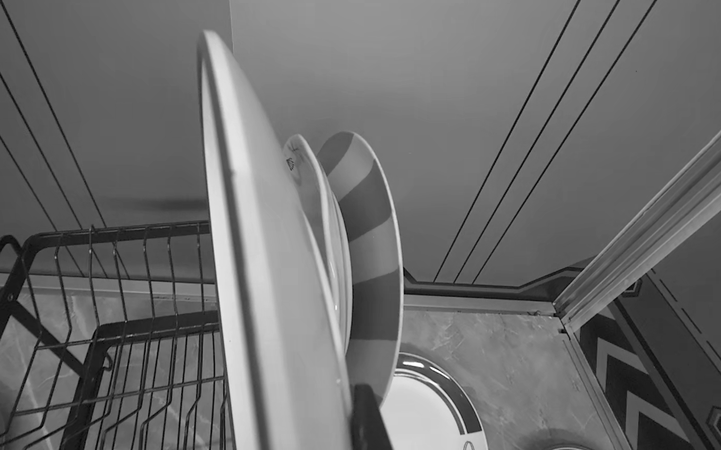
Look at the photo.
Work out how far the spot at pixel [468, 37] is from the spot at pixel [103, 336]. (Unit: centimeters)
Somewhere around 54.0 centimetres.
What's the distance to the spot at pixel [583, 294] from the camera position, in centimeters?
65.2 centimetres from the camera.
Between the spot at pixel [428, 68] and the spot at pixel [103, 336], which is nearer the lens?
The spot at pixel [428, 68], by the look of it.
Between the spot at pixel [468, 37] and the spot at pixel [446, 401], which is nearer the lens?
The spot at pixel [468, 37], I think.
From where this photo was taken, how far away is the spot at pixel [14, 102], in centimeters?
34.6 centimetres or so.
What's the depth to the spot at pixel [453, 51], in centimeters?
35.2 centimetres.
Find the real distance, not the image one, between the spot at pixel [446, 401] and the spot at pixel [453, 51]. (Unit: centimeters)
roughly 42.9 centimetres
